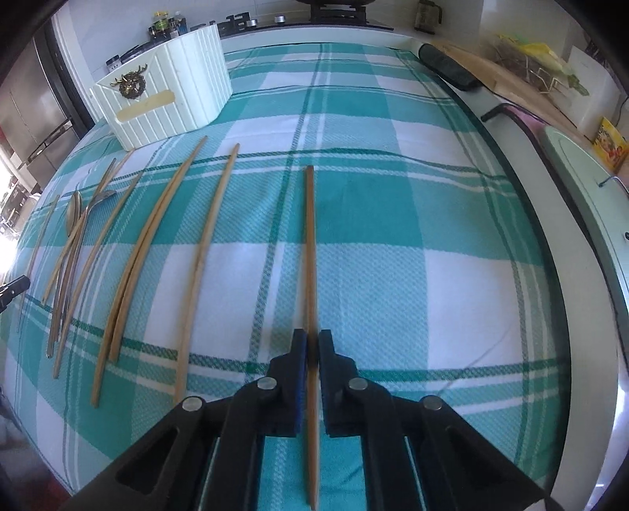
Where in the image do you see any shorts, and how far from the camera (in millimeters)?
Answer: Can't see any shorts
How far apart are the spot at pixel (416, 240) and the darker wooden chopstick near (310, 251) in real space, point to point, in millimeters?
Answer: 70
